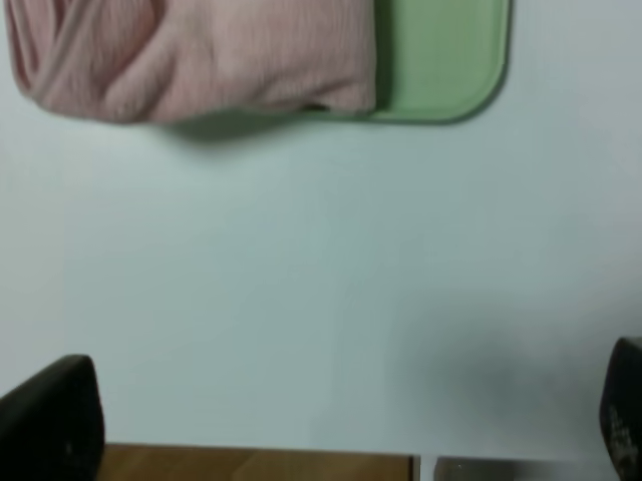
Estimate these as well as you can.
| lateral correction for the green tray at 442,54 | right |
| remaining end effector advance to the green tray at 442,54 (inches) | 10.0 |
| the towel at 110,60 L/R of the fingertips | left |
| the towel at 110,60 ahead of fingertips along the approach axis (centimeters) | 19.2 |
